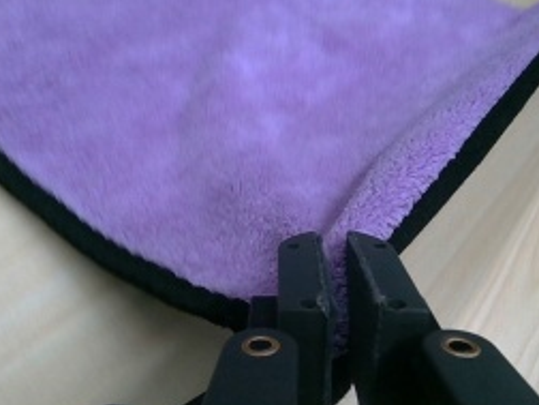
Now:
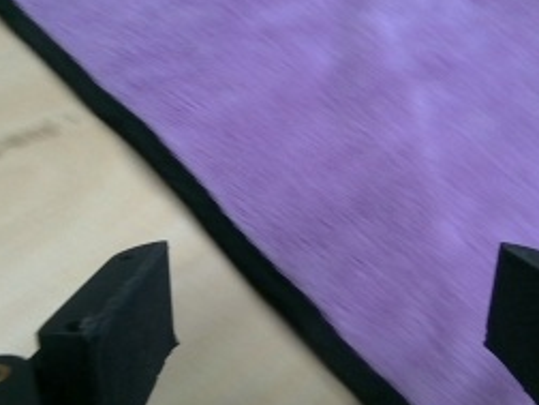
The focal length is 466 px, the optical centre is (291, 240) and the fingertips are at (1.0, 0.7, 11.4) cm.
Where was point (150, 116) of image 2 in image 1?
[7, 141]
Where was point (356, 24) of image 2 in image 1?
[217, 63]
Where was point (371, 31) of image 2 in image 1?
[230, 69]
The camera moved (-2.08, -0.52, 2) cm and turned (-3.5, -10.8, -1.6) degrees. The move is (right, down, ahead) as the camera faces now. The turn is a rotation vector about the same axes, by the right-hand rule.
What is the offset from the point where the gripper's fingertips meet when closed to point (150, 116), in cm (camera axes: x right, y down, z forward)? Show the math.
In image 1: (7, 141)
Lens distortion: small, but the point shifts too little to triangulate reliably
Depth by eye ≈ 17.7 cm
Right of the camera = (x − centre x) × depth / focal length = (150 − 291) × 17.7 / 466 = -5.4 cm
Down from the camera = (y − centre y) × depth / focal length = (116 − 240) × 17.7 / 466 = -4.7 cm
Offset = (right, down, depth) − fingertips = (-5.4, -4.7, 17.7) − (1.0, 0.7, 11.4) = (-6.4, -5.4, 6.3) cm
Between the fingers? no
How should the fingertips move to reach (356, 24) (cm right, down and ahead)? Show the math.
In image 1: (217, 63)
Lens distortion: small
With the camera's turn undone = (217, 63) rotated by (3.5, 10.8, 1.6) degrees = (310, 31)
Shift in x = 310 − 356 = -46 px
Pixels from centre = 310 − 291 = 19 px
Depth = (focal length × move right − pixels from centre × move ahead) / shift = (466 × (-2.08) − 19 × 2) / (-46) = (-969.28 − 38) / (-46) = -1007.28 / (-46) = 21.9 cm
Right of the camera = (x − centre x) × depth / focal length = (356 − 291) × 21.9 / 466 = 3.1 cm
Down from the camera = (y − centre y) × depth / focal length = (24 − 240) × 21.9 / 466 = -10.2 cm
Offset = (right, down, depth) − fingertips = (3.1, -10.2, 21.9) − (1.0, 0.7, 11.4) = (2.1, -10.9, 10.5) cm
Between the fingers? no
